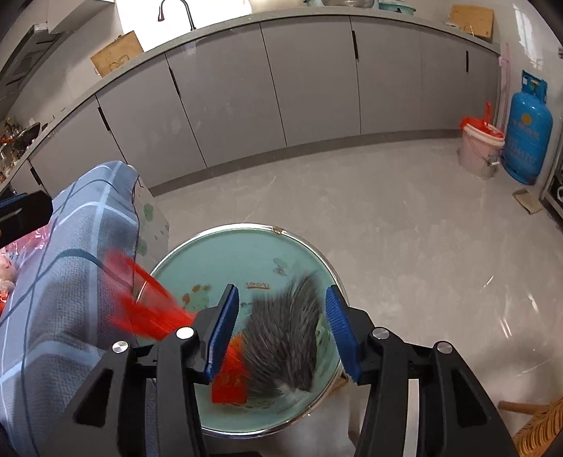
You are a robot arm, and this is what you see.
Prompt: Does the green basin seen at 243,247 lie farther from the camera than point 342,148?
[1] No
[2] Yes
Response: 1

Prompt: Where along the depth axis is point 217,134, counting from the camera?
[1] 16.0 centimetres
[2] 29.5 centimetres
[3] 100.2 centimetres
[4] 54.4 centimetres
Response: 3

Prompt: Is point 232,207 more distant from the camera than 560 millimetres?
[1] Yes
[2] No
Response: 1

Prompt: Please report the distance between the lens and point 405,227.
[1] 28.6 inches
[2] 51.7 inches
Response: 1

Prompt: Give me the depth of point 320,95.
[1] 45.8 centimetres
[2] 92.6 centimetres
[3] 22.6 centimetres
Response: 2

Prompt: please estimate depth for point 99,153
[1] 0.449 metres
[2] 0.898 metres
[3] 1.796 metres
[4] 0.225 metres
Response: 2

